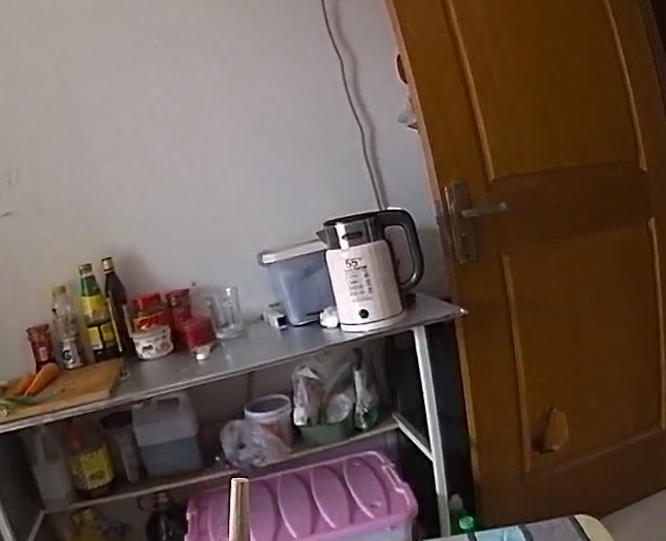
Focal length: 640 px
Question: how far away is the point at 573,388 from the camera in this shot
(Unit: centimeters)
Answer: ~157.9 cm

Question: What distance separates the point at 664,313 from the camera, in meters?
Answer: ~1.633 m

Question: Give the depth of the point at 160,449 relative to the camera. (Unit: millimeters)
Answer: ~1533 mm

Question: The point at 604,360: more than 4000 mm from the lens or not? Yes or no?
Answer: no

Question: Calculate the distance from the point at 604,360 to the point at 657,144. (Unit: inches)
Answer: ~24.3 in

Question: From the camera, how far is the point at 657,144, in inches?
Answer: ~62.4 in

